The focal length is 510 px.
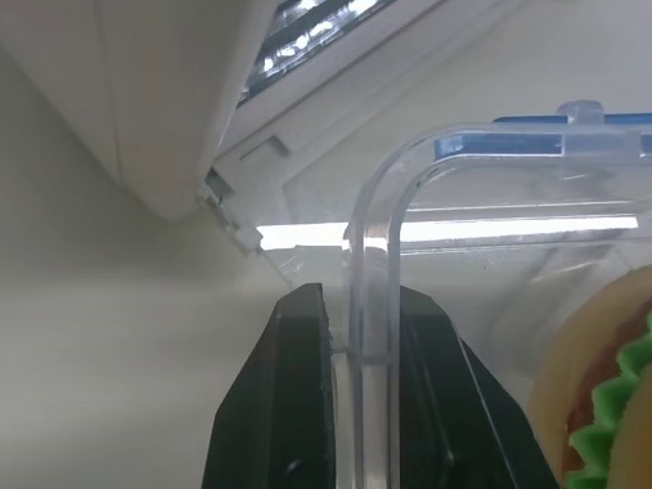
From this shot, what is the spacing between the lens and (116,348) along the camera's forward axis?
0.158 m

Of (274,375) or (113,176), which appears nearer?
(274,375)

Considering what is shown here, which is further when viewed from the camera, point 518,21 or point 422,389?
point 518,21

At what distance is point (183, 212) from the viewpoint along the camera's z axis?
0.162m

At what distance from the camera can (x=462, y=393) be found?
6.7cm

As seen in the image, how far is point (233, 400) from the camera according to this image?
69 mm

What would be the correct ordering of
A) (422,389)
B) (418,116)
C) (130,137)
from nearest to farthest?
(422,389)
(130,137)
(418,116)

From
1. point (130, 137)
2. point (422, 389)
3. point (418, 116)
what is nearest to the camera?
point (422, 389)

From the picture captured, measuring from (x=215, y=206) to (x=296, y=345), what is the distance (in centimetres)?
10.3

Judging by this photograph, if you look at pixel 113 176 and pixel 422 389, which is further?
pixel 113 176

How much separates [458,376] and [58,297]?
0.133m

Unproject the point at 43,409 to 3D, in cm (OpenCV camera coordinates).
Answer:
(-8.6, 5.0, 15.0)

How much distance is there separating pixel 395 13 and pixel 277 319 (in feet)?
0.493

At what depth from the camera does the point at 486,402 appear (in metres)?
0.067

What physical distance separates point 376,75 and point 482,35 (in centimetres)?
5.2

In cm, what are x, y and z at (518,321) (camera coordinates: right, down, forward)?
(6.7, 2.7, 17.6)

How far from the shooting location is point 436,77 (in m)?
0.196

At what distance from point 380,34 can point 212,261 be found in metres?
0.103

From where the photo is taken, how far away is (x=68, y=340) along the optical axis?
0.155 meters

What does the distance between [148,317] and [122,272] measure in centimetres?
1.7

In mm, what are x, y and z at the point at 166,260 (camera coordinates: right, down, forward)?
(-52, 5, 163)

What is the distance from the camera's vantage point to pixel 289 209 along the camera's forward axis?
17.4cm

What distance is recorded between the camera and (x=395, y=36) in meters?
0.191
